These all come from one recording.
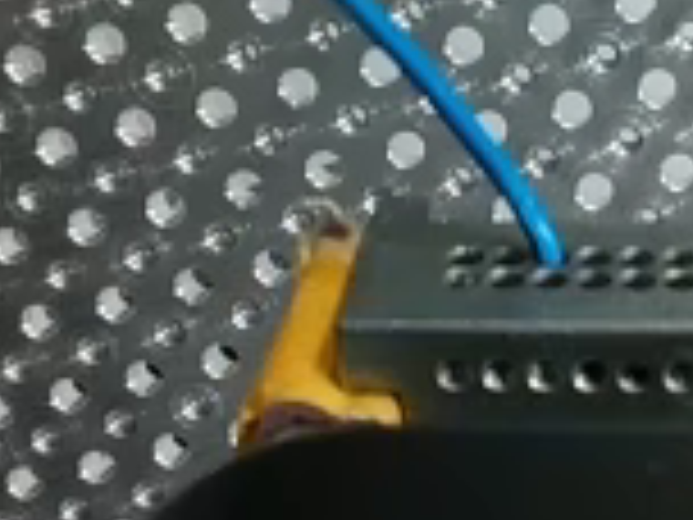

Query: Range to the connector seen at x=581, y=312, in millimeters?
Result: 111 millimeters
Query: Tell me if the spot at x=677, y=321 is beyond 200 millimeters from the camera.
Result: No
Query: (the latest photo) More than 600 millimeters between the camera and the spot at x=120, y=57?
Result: No
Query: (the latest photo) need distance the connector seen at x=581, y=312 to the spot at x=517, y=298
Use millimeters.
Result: 6 millimeters
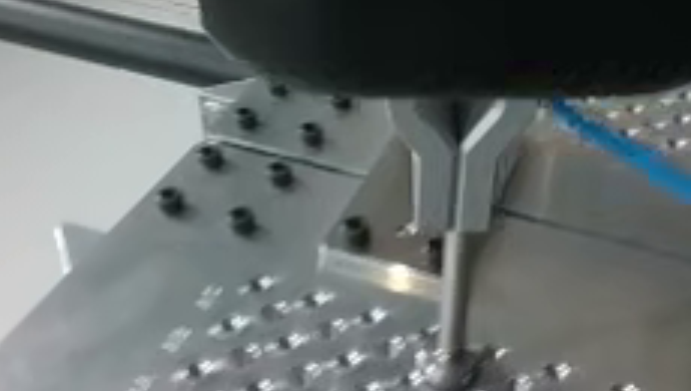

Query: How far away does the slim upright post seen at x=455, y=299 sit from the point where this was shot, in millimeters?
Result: 258 millimeters
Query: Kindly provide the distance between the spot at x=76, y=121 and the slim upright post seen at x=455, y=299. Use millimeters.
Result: 1485 millimeters
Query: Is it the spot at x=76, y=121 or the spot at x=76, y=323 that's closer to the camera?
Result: The spot at x=76, y=323
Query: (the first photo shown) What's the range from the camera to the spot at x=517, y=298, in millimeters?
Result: 114 millimeters
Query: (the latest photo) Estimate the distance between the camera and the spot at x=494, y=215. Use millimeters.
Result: 336 millimeters
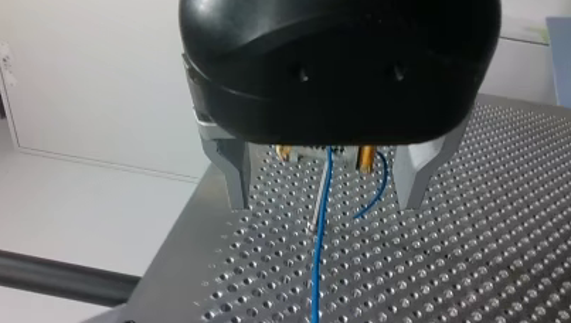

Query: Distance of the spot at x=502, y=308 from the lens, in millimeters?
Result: 362 millimeters
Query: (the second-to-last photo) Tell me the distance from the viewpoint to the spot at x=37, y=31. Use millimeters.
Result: 522 millimeters
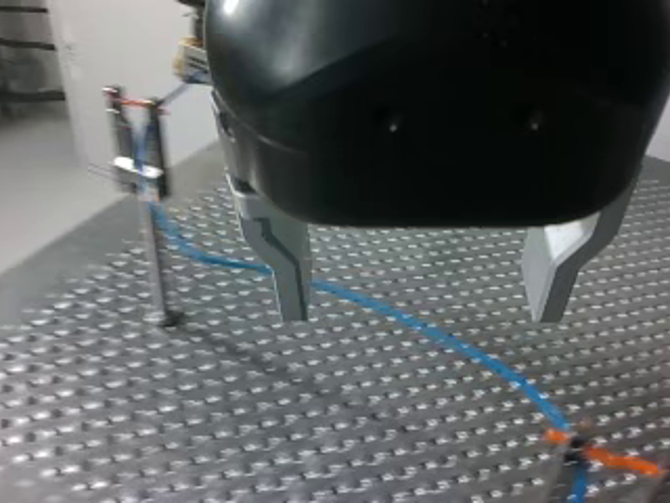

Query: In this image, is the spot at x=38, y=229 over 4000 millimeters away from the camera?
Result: No
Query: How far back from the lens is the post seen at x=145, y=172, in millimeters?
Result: 386 millimeters
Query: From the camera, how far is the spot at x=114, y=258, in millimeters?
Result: 517 millimeters
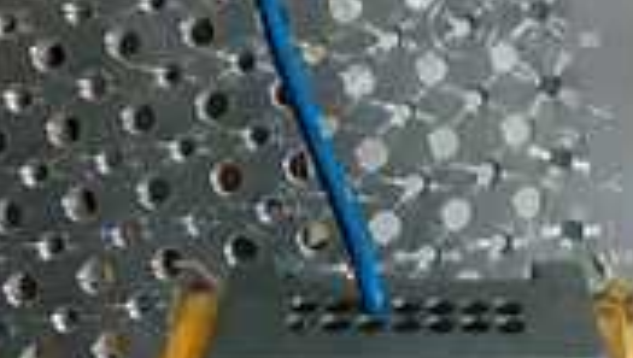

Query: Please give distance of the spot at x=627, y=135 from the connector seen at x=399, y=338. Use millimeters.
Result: 210 millimeters
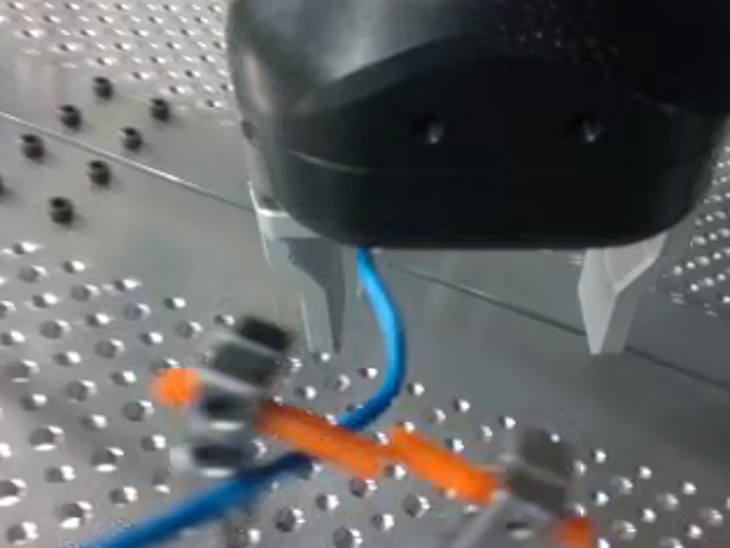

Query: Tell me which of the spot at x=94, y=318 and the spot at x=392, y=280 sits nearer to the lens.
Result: The spot at x=94, y=318
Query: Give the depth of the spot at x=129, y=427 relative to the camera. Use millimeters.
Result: 238 millimeters
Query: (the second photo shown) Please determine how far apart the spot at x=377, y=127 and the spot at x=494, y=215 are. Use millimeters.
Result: 69 millimeters
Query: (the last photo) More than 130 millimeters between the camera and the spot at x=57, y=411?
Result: Yes
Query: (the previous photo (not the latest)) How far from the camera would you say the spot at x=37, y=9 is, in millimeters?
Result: 307 millimeters
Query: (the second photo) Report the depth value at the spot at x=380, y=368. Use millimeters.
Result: 279 millimeters
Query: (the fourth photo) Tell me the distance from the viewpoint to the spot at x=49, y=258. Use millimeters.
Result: 512 millimeters
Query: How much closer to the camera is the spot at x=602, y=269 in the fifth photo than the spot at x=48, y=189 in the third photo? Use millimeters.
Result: 1218 millimeters
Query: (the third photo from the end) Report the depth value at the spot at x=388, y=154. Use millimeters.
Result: 83 millimeters
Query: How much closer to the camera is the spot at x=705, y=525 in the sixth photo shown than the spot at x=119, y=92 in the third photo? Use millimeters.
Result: 1220 millimeters
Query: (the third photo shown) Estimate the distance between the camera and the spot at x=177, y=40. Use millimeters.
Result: 1362 millimeters
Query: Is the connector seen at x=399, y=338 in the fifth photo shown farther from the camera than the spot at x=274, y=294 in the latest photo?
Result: No
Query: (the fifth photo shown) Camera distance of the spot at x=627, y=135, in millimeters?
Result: 305 millimeters
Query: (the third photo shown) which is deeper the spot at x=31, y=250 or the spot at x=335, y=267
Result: The spot at x=31, y=250
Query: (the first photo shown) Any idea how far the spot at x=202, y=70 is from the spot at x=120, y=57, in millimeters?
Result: 19 millimeters
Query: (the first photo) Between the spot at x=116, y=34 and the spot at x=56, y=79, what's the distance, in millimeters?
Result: 18 millimeters
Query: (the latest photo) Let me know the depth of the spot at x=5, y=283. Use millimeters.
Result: 268 millimeters
